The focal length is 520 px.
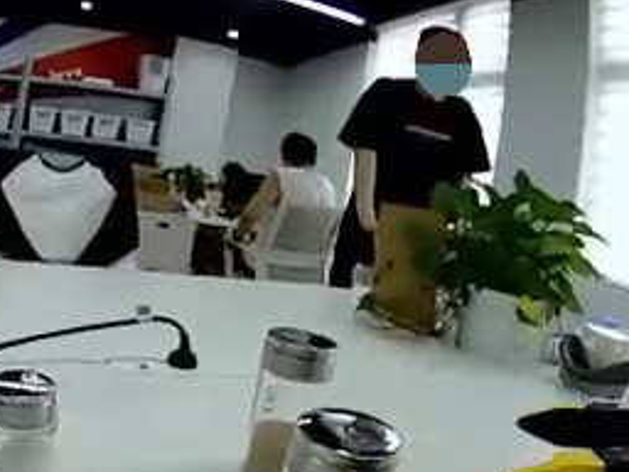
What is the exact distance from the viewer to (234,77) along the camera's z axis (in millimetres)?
5361

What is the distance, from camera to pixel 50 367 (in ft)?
1.606

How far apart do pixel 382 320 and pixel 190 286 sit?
1.368ft

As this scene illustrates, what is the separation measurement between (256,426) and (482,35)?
3.561m

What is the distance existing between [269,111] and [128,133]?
155.7cm

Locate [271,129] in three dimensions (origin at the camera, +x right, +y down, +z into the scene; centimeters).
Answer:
(-44.3, -117.2, 556.4)

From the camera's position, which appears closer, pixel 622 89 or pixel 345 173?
pixel 622 89

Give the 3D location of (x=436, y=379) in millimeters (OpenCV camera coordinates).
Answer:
(192, 213, 758)

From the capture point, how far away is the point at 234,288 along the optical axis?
1.128m

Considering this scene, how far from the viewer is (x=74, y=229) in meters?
1.217

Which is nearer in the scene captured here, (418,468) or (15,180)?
(418,468)

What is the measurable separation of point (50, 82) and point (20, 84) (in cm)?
29.8

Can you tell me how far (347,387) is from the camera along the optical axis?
647 mm

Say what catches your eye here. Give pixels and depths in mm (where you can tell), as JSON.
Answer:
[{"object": "potted plant", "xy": [512, 251], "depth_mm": 913}, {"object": "black cable", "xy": [3, 345]}]

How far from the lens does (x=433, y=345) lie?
98.6 centimetres

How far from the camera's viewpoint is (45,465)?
263 mm

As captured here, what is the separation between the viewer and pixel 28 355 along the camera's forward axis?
1.665 ft

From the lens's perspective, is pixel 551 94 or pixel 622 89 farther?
pixel 551 94
